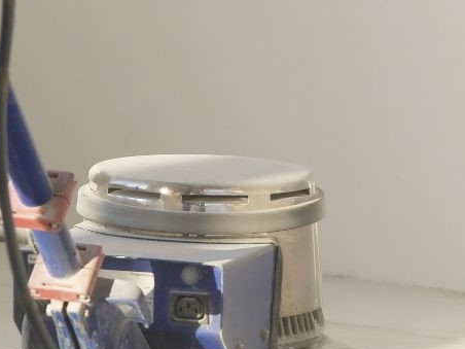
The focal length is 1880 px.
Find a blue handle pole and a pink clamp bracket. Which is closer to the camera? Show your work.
Blue handle pole: at (18, 131), depth ~ 153.6 cm
Pink clamp bracket: at (71, 283), depth ~ 170.5 cm
Comparison: 153.6 < 170.5
Answer: blue handle pole
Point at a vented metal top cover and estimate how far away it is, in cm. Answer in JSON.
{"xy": [201, 195], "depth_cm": 190.3}
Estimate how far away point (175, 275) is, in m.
1.809
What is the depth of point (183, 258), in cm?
179.1
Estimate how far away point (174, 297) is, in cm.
182.0
